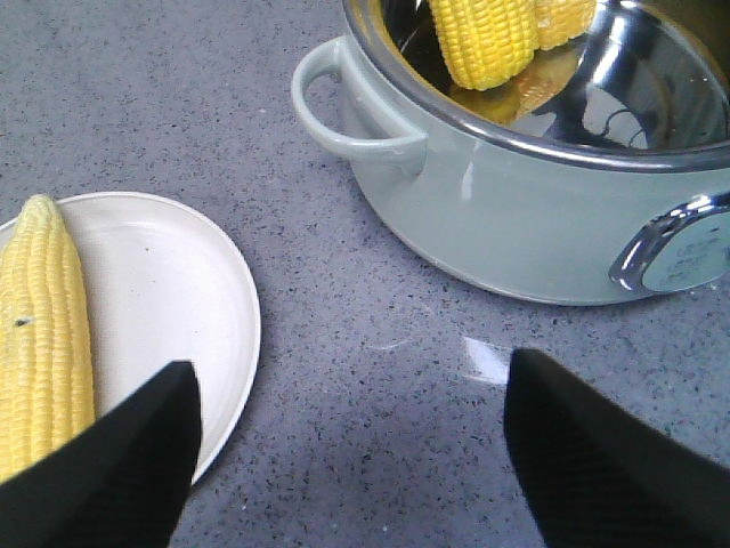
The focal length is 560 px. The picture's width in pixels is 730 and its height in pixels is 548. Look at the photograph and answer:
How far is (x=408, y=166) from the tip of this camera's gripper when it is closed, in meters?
0.145

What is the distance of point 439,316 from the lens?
1.060 feet

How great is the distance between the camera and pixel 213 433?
28.0 centimetres

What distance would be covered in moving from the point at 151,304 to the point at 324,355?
106mm

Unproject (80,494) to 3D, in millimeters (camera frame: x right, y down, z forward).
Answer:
(-34, 31, 71)

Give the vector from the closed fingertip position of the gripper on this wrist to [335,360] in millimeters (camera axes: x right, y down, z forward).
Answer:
(-9, 31, 194)

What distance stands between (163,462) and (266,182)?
294 mm

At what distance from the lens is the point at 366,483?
0.282 metres

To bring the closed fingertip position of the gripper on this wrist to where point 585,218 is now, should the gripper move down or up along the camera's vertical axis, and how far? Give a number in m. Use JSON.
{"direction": "up", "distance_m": 0.043}

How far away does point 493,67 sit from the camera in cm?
30.7

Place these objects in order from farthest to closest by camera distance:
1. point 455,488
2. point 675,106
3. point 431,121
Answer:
point 675,106
point 455,488
point 431,121

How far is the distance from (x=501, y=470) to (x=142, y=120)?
0.331m

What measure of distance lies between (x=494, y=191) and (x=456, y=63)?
0.112 metres

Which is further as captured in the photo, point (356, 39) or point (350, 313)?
point (350, 313)

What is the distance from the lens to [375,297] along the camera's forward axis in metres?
0.331

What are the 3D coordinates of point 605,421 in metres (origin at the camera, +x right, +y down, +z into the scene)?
(0.039, 0.026, 0.088)

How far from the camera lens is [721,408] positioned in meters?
0.289

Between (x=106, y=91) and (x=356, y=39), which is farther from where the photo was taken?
(x=106, y=91)

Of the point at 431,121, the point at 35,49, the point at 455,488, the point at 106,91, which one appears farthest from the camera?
the point at 35,49

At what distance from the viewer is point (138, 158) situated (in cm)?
39.5

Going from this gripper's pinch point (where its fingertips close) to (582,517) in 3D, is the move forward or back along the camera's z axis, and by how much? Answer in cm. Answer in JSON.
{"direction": "back", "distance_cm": 3.2}

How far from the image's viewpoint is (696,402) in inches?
11.46

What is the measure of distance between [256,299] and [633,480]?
248mm

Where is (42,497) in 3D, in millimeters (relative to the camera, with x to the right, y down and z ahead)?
(-38, 31, 71)

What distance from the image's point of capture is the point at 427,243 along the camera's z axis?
29.3cm

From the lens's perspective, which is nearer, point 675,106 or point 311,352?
point 311,352

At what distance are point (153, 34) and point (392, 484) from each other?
1.261 ft
